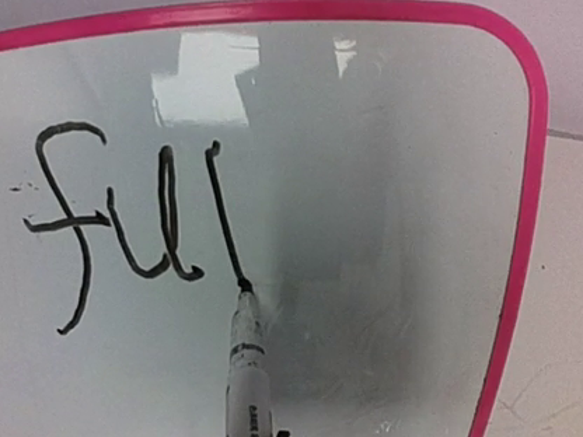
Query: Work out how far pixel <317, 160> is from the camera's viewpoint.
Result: 12 cm
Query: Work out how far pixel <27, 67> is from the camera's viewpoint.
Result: 11 cm
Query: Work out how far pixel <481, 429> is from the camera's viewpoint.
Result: 15 cm
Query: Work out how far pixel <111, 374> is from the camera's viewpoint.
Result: 15 cm
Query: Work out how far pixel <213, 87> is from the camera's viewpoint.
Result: 11 cm
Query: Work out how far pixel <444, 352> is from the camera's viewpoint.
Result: 14 cm
